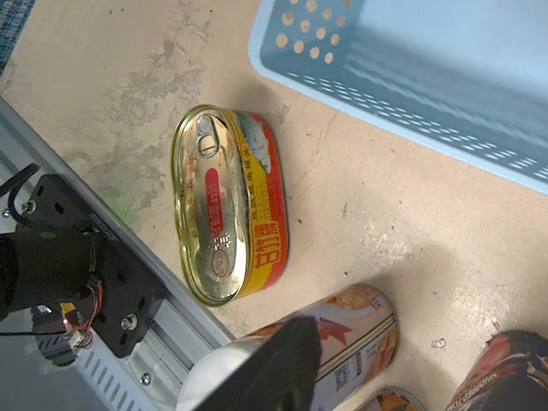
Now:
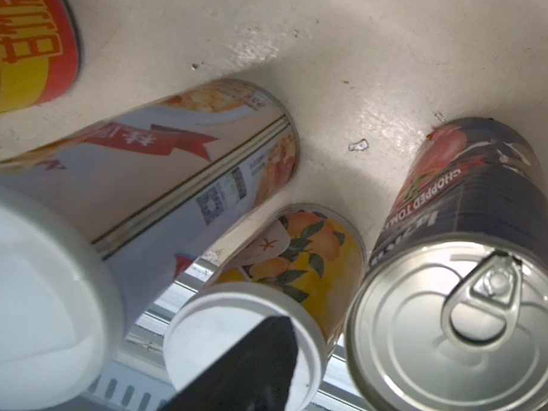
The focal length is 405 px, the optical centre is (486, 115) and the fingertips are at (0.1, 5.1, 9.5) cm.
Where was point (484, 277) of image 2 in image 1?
out of view
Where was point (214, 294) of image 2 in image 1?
out of view
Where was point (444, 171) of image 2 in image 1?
[487, 373]
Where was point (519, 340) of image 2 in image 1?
out of view
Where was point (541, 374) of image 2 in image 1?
out of view
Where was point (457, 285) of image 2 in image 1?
out of view
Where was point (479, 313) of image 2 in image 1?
out of view
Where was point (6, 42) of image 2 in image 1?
[258, 256]
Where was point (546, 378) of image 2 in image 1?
out of view
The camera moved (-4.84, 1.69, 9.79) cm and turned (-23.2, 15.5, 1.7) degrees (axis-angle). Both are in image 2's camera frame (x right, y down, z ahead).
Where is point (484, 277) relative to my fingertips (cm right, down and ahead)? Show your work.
Match in image 1: out of view, so can't triangulate
Depth by eye ≈ 12.1 cm
Right of the camera ≈ 0.0 cm
Down from the camera ≈ 4.5 cm
Offset = (right, down, depth) − fingertips = (0.0, 4.5, 12.1) − (0.1, 5.1, 9.5) = (-0.1, -0.6, 2.6) cm
Between the fingers? no
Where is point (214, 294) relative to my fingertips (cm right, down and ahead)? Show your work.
Match in image 1: out of view, so can't triangulate
Depth by eye ≈ 16.7 cm
Right of the camera ≈ -11.3 cm
Down from the camera ≈ 6.9 cm
Offset = (right, down, depth) − fingertips = (-11.3, 6.9, 16.7) − (0.1, 5.1, 9.5) = (-11.4, 1.8, 7.2) cm
Between the fingers? no
